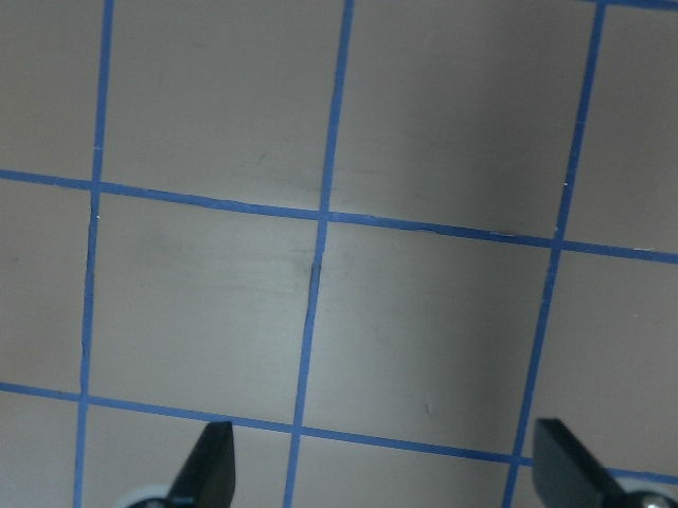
<question>depth of the surface at (642,267)
Answer in meters. Return JSON.</question>
<answer>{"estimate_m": 0.499}</answer>
<question>Tell me the distance from the viewpoint to the surface at (496,122). Answer in meters. Return JSON.</question>
<answer>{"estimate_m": 0.488}</answer>
<question>Say the depth of the surface at (617,266). Answer in meters. Return JSON.</question>
<answer>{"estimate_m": 0.500}</answer>
<question>how far away is the surface at (152,417) from the camera in this shot
Answer in meters. Return JSON.</question>
<answer>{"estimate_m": 0.547}</answer>
<question>Depth of the surface at (351,363) from the viewer, in meters? Return JSON.</question>
<answer>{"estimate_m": 0.527}</answer>
<question>how far between the surface at (642,267) and the surface at (152,417)
Answer in meters. Return JSON.</question>
<answer>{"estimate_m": 0.548}</answer>
<question>The surface at (422,424) — depth, in meters? Return JSON.</question>
<answer>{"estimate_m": 0.533}</answer>
